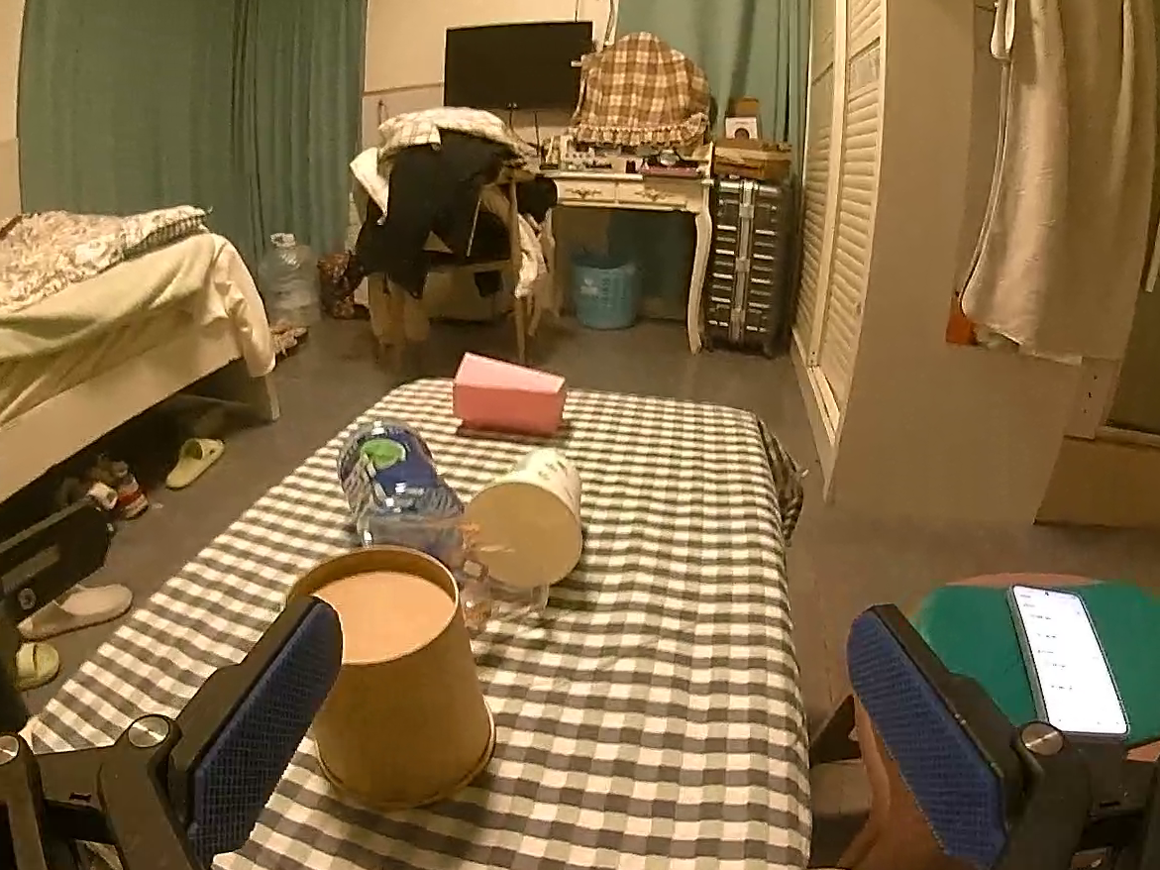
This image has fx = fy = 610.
If every pixel's x is replaced by image width minus x, does the white paper cup at pixel 523,520 then sit to the right or left of the phone at pixel 1068,668? -> right
Is it wrong to say the phone at pixel 1068,668 isn't to the left of the white paper cup at pixel 523,520? -> no
Where would the green cushion at pixel 980,650 land, top or bottom, once the image is given a quarter-turn counterclockwise? -> top
